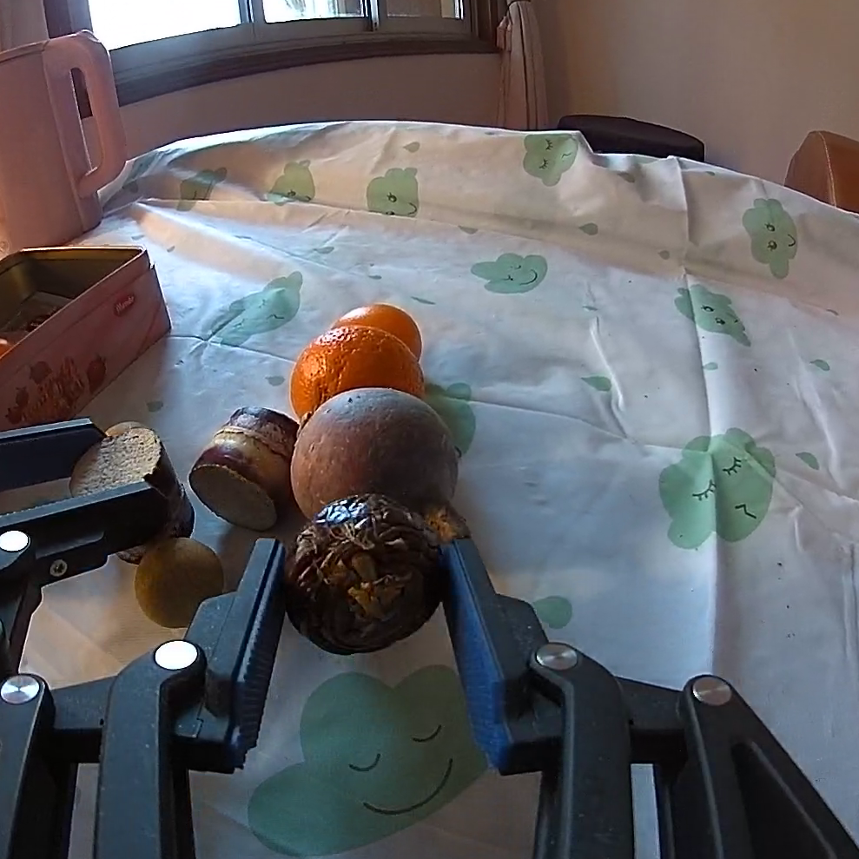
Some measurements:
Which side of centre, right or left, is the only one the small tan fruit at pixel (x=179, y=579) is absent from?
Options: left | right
right
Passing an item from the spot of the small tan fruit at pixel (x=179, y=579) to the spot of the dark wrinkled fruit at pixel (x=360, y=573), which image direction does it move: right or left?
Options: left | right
right
